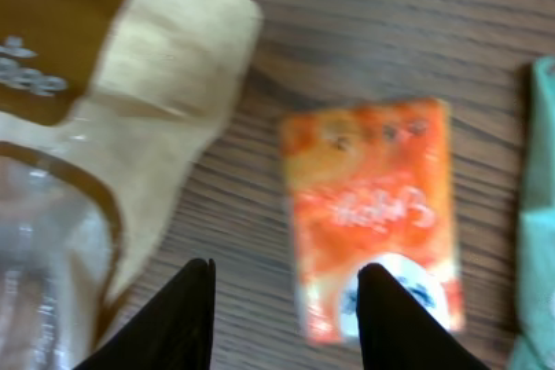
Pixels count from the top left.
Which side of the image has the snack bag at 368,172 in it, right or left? right
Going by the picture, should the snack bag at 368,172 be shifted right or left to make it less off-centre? left
